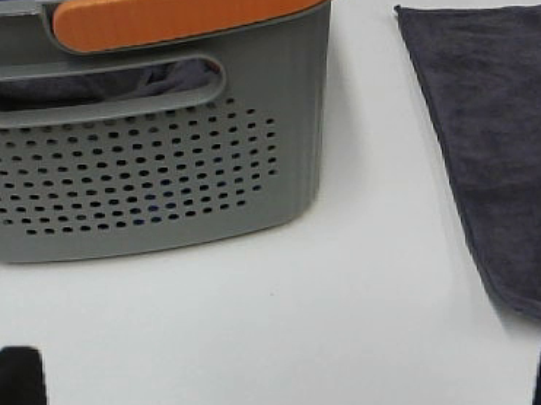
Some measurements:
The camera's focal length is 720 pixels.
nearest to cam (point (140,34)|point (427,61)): Point (140,34)
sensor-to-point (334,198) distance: 48.2 centimetres
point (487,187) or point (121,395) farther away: Point (487,187)
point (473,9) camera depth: 62.2 centimetres
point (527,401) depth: 37.8 centimetres
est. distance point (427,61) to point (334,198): 16.7 centimetres
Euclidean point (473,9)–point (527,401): 36.8 centimetres
